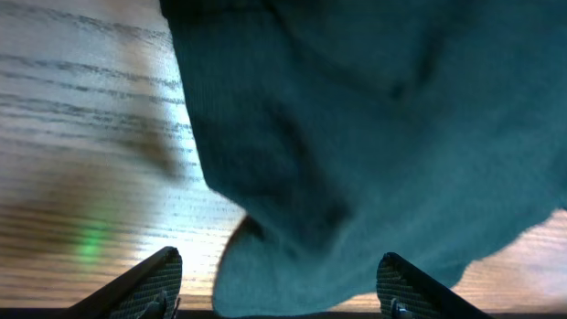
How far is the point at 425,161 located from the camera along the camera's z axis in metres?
0.113

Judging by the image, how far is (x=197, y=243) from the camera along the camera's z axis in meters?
0.132

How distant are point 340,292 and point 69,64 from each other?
0.561ft

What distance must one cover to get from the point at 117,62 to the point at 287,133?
0.051 m

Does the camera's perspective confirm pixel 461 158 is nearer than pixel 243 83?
No

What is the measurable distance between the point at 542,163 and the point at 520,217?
4.3 centimetres

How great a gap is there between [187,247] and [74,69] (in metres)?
0.087

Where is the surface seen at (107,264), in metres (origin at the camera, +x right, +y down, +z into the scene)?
(-0.079, 0.047, 0.132)

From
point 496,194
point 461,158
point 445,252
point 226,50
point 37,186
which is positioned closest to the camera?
point 226,50

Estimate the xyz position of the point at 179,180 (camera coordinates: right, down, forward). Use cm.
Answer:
(-3.6, 0.7, 10.4)

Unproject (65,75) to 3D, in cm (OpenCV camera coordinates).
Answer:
(-5.4, -2.1, 7.3)

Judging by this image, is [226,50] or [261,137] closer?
[226,50]

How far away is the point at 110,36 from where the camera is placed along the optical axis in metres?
0.068

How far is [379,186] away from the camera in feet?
0.381

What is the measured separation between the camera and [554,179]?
0.138m

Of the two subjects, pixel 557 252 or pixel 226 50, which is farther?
pixel 557 252

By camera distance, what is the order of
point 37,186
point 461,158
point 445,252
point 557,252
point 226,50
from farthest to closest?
point 557,252 → point 445,252 → point 461,158 → point 37,186 → point 226,50

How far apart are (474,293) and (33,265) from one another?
0.308 metres

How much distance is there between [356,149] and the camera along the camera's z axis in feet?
0.341

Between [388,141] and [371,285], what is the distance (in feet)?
0.384

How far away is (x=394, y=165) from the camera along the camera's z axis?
112mm

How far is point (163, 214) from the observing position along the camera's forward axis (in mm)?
115

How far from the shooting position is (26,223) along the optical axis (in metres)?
0.106
